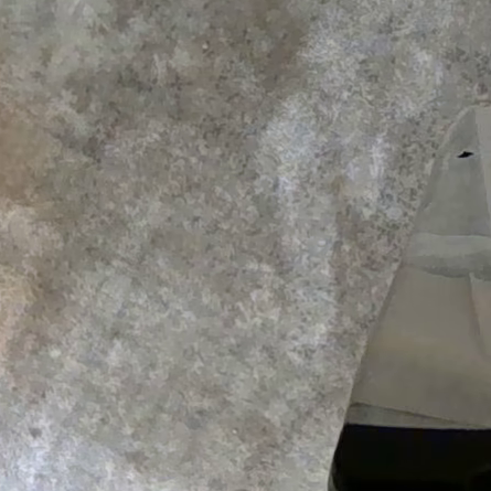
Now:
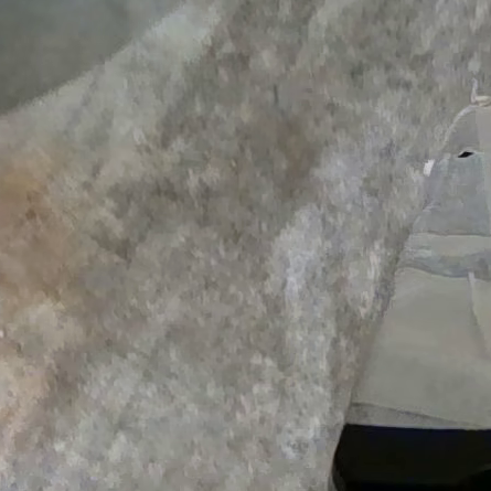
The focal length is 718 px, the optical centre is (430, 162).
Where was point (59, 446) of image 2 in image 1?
[54, 353]
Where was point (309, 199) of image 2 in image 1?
[297, 86]
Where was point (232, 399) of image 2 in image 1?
[229, 306]
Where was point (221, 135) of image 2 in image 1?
[187, 11]
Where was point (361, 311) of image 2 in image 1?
[365, 213]
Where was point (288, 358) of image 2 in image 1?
[287, 263]
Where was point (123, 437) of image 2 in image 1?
[119, 344]
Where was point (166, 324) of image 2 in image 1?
[149, 230]
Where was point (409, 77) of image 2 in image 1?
out of view
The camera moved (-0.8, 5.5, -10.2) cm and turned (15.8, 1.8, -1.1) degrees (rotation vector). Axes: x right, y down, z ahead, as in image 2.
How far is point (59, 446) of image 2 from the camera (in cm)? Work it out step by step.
In image 1: (54, 353)
Lens distortion: small
With the camera's turn undone = (54, 353) rotated by (-15.8, -1.8, 1.1) degrees = (-31, 585)
Parallax in y = 585 - 446 = 139 px
Pixels from centre = 585 - 162 = 423 px
Depth = (focal length * move down - pixels from centre * move ahead) / parallax = (718 * 5.5 - 423 * (-10.2)) / 139 = (3949 - (-4314.6)) / 139 = 8263.6 / 139 = 59.5 cm
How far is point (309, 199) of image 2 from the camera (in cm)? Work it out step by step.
In image 1: (297, 86)
Lens distortion: small
With the camera's turn undone = (297, 86) rotated by (-15.8, -1.8, 1.1) degrees = (272, 283)
Parallax in y = 283 - 199 = 84 px
Pixels from centre = 283 - 162 = 121 px
Depth = (focal length * move down - pixels from centre * move ahead) / parallax = (718 * 5.5 - 121 * (-10.2)) / 84 = (3949 - (-1234.2)) / 84 = 5183.2 / 84 = 61.7 cm
